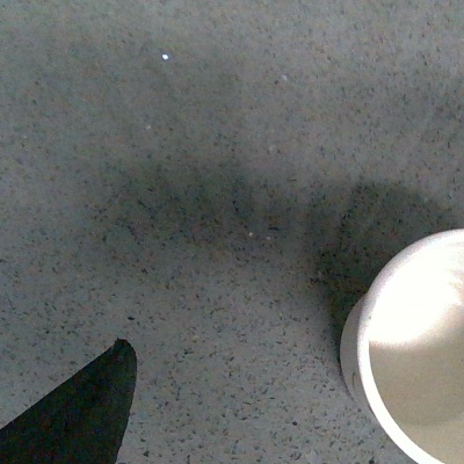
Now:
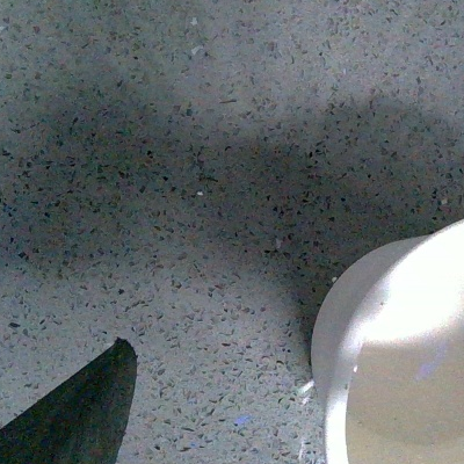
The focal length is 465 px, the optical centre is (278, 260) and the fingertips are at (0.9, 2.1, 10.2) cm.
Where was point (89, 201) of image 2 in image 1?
[193, 238]
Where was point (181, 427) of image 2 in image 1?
[242, 401]
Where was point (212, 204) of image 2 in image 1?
[276, 246]
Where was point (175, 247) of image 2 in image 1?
[249, 272]
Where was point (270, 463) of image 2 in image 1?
[306, 434]
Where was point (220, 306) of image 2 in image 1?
[277, 315]
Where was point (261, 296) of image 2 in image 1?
[306, 310]
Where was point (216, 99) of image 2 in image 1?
[283, 178]
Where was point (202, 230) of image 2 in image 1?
[268, 262]
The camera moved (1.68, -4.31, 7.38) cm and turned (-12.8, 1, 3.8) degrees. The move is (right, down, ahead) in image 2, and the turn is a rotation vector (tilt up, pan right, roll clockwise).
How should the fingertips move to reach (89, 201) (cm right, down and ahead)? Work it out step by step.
In image 1: (193, 238)
Lens distortion: small
With the camera's turn undone = (193, 238) rotated by (12.8, -1, -3.8) degrees = (177, 137)
Shift in x = 177 - 89 = 88 px
Pixels from centre = 177 - 278 = -101 px
Depth = (focal length * move right - pixels from centre * move ahead) / shift = (465 * 1.68 - (-101) * 7.38) / 88 = (781.2 - (-745.38)) / 88 = 1526.58 / 88 = 17.3 cm
Right of the camera = (x - centre x) * depth / focal length = (89 - 278) * 17.3 / 465 = -7.0 cm
Down from the camera = (y - centre y) * depth / focal length = (201 - 260) * 17.3 / 465 = -2.2 cm
From the fingertips = (right, down, depth) - fingertips = (-7.0, -2.2, 17.3) - (0.9, 2.1, 10.2) = (-7.9, -4.3, 7.1) cm
If I closed now, would that point be between the fingertips? no
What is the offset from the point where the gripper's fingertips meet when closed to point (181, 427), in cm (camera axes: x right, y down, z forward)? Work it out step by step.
In image 1: (242, 401)
Lens distortion: small
With the camera's turn undone = (242, 401) rotated by (12.8, -1, -3.8) degrees = (241, 295)
Shift in y = 295 - 427 = -132 px
Pixels from centre = 295 - 260 = 35 px
Depth = (focal length * move down - pixels from centre * move ahead) / shift = (465 * (-4.31) - 35 * 7.38) / (-132) = (-2004.15 - 258.3) / (-132) = -2262.45 / (-132) = 17.1 cm
Right of the camera = (x - centre x) * depth / focal length = (181 - 278) * 17.1 / 465 = -3.6 cm
Down from the camera = (y - centre y) * depth / focal length = (427 - 260) * 17.1 / 465 = 6.1 cm
From the fingertips = (right, down, depth) - fingertips = (-3.6, 6.1, 17.1) - (0.9, 2.1, 10.2) = (-4.5, 4.0, 6.9) cm
If I closed now, would that point be between the fingertips? no
